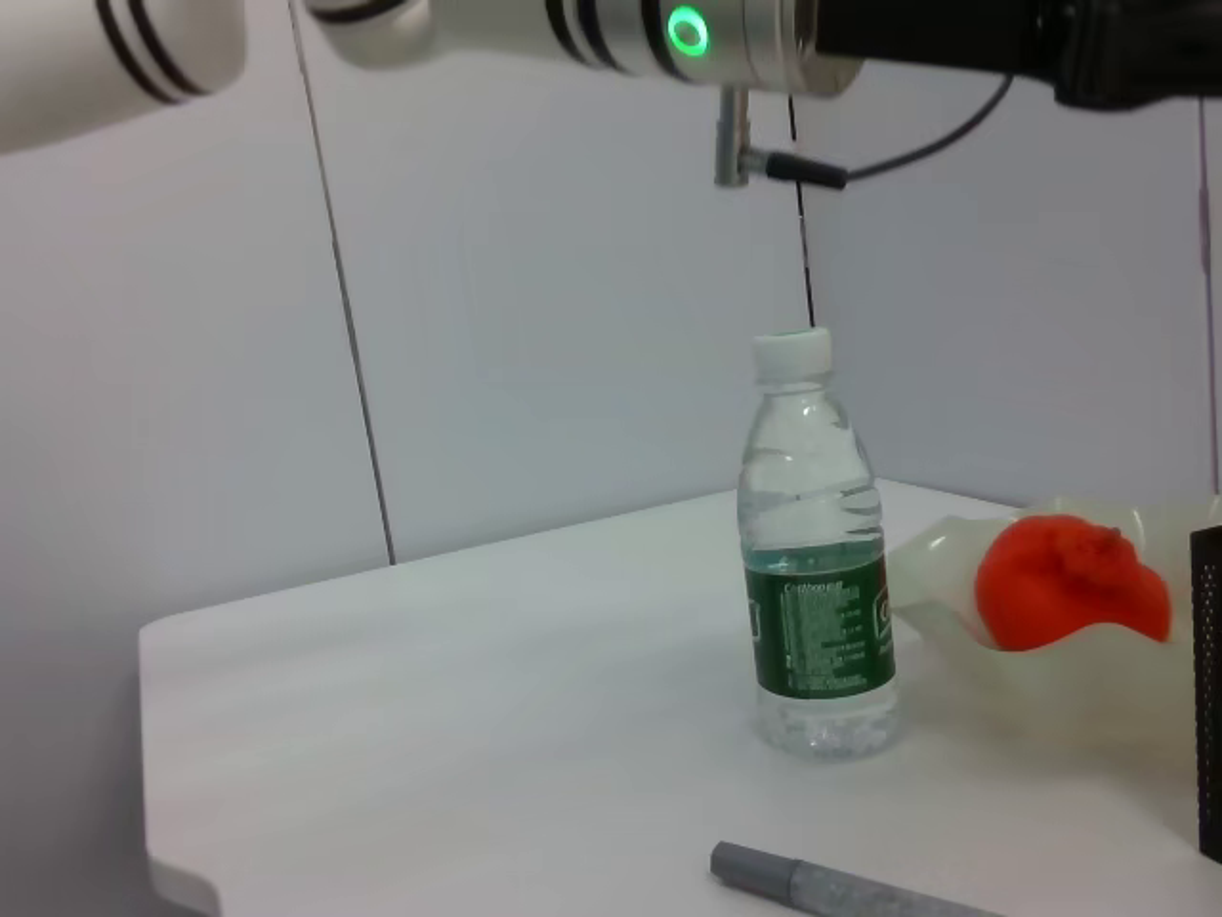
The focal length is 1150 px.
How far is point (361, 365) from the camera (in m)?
0.896
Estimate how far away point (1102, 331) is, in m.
0.749
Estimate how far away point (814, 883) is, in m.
0.376
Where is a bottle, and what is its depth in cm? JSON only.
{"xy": [808, 495], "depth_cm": 46.8}
